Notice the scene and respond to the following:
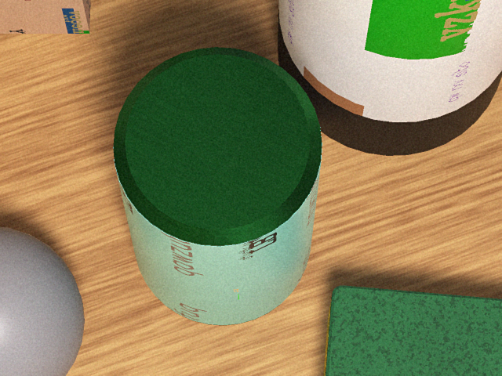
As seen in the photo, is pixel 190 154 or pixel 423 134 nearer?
pixel 190 154

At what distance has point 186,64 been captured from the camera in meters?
0.602

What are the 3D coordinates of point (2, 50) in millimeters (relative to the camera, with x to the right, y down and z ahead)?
(-96, -53, 734)

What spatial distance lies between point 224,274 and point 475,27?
0.115 meters

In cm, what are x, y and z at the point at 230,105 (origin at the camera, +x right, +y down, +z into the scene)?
(-0.6, -2.6, 59.8)

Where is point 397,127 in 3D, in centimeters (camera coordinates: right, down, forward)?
(5.3, -2.2, 68.9)

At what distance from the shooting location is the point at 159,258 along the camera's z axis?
63.0 cm

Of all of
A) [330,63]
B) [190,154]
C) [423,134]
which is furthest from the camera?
[423,134]

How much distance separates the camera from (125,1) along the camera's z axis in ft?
2.426

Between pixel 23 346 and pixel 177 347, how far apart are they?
0.078 metres

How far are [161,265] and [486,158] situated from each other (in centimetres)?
15.1

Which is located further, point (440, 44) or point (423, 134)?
point (423, 134)

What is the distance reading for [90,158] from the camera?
721mm

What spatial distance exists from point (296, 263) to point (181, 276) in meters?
0.048

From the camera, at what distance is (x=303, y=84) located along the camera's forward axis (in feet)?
2.282

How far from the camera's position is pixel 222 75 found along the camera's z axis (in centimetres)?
60.1

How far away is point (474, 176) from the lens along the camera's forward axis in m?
0.719

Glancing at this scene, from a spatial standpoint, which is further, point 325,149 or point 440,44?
point 325,149

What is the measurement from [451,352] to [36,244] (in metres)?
0.149

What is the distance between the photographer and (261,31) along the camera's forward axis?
736 mm

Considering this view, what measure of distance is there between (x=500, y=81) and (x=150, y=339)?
16.5cm

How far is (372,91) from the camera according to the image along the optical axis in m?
0.657

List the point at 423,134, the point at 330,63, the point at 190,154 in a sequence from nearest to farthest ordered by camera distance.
the point at 190,154
the point at 330,63
the point at 423,134
